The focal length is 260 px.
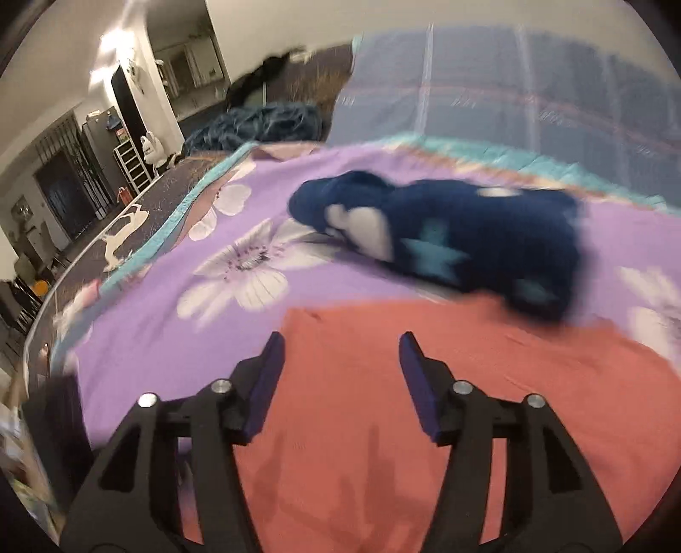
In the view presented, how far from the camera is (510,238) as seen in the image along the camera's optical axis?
0.550 feet

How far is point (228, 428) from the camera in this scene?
0.200 feet

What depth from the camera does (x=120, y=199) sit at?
2731 mm

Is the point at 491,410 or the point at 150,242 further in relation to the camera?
the point at 150,242

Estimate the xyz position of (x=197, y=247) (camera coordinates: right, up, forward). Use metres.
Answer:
(-0.267, 0.043, 0.435)

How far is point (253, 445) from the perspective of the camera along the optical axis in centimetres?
14.9

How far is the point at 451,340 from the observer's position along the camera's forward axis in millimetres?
178

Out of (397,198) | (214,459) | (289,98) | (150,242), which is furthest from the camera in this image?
(289,98)

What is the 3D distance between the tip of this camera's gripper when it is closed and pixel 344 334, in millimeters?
80

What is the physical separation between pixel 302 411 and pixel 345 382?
38 mm

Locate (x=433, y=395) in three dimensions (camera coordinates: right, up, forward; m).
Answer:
(0.029, -0.039, 0.072)

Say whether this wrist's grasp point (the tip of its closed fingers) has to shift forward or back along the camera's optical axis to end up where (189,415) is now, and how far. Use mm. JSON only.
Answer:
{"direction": "back", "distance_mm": 67}

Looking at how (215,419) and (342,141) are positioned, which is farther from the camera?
(342,141)

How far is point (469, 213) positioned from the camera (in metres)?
0.196

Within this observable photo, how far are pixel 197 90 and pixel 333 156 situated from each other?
3.625m

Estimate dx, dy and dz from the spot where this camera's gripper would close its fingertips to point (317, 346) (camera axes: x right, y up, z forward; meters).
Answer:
(-0.020, -0.024, 0.075)

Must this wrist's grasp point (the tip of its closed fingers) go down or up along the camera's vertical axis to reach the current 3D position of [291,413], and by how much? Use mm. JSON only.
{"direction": "down", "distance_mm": 66}

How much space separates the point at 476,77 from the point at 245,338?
2.683ft

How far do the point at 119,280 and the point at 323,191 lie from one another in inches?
18.10

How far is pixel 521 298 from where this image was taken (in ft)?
0.558

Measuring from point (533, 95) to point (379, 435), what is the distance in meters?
0.817

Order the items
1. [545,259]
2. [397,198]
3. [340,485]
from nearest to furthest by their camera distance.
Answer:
[340,485] → [545,259] → [397,198]

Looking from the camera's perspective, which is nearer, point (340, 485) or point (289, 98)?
point (340, 485)

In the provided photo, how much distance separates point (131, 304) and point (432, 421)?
494 mm

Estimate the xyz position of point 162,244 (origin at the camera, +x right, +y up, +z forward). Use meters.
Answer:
(-0.387, 0.056, 0.472)

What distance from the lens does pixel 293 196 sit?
355mm

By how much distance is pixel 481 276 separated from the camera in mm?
191
